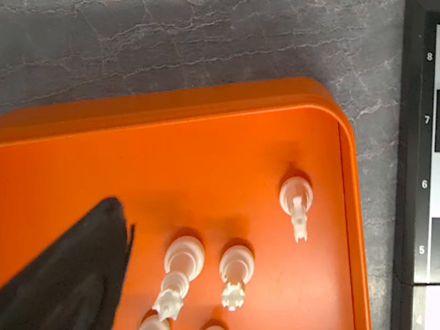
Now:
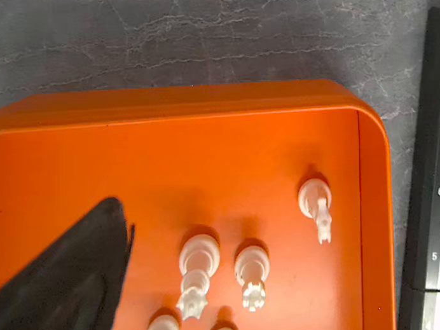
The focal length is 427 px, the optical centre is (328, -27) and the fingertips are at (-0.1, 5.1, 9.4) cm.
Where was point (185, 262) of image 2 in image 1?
[169, 263]
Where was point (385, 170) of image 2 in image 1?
[350, 168]
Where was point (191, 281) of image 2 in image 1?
[169, 284]
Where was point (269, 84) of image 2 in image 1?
[243, 86]
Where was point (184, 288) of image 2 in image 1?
[162, 291]
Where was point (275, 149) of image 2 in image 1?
[253, 149]
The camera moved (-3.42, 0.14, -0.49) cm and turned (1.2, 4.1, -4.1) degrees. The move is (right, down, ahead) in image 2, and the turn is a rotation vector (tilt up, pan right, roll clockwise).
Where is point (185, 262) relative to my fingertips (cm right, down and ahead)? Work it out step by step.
In image 1: (169, 263)
Lens distortion: small
Corrected for the turn = (169, 263) rotated by (-1.2, -4.1, 4.1) degrees = (109, 272)
Disparity in x = 109 - 185 = -76 px
Pixels from centre = 109 - 328 = -219 px
Depth = (focal length × move right - pixels from centre × move ahead) / disparity = (427 × (-3.42) - (-219) × (-0.49)) / (-76) = (-1460.34 - 107.31) / (-76) = -1567.65 / (-76) = 20.6 cm
Right of the camera ≈ -6.9 cm
Down from the camera ≈ 13.0 cm
From the fingertips = (right, down, depth) - fingertips = (-6.9, 13.0, 20.6) - (-0.1, 5.1, 9.4) = (-6.8, 7.9, 11.2) cm
Between the fingers? no
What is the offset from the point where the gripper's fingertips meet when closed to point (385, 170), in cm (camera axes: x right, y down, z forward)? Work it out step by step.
In image 1: (350, 168)
Lens distortion: small
Corrected for the turn = (350, 168) rotated by (-1.2, -4.1, 4.1) degrees = (305, 179)
Disparity in x = 305 - 385 = -80 px
Pixels from centre = 305 - 328 = -23 px
Depth = (focal length × move right - pixels from centre × move ahead) / disparity = (427 × (-3.42) - (-23) × (-0.49)) / (-80) = (-1460.34 - 11.27) / (-80) = -1471.61 / (-80) = 18.4 cm
Right of the camera ≈ 2.4 cm
Down from the camera ≈ 7.9 cm
From the fingertips = (right, down, depth) - fingertips = (2.4, 7.9, 18.4) - (-0.1, 5.1, 9.4) = (2.5, 2.8, 9.0) cm
Between the fingers? no
